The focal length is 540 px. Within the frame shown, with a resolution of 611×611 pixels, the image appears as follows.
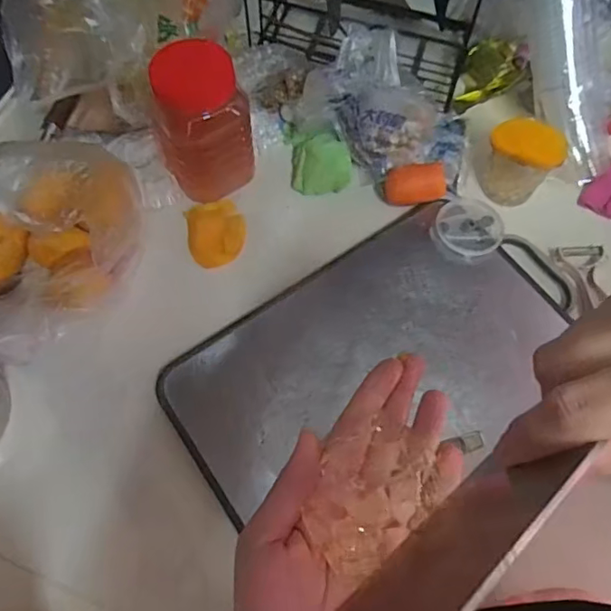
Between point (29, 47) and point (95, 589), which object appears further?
point (29, 47)

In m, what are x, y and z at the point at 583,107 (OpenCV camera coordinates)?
(0.346, -0.247, 0.671)

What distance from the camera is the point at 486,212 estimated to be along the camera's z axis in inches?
26.35

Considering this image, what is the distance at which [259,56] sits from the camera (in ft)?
2.254

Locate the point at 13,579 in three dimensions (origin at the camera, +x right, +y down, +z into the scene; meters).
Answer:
(-0.280, 0.263, 0.516)

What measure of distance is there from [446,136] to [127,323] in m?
0.454

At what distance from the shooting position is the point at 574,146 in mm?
696

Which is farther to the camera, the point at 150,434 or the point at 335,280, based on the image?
the point at 335,280

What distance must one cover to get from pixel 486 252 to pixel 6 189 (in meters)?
0.538

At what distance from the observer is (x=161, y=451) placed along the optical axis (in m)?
0.571

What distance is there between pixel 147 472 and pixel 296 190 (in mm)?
386

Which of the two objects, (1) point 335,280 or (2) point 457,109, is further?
(2) point 457,109

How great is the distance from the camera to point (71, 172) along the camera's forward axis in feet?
1.816

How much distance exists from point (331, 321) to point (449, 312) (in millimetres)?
141

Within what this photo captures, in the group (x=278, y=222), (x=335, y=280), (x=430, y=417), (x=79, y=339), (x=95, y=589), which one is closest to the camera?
(x=430, y=417)

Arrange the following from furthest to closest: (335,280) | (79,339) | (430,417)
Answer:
1. (335,280)
2. (79,339)
3. (430,417)

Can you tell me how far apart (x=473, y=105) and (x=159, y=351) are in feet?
1.757

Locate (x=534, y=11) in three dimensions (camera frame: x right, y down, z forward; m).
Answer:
(0.289, -0.371, 0.679)

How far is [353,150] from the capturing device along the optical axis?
2.271 feet

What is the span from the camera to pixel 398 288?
635mm

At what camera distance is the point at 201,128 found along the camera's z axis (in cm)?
61.6

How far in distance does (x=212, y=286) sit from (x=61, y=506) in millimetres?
285

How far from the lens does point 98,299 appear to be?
576 mm
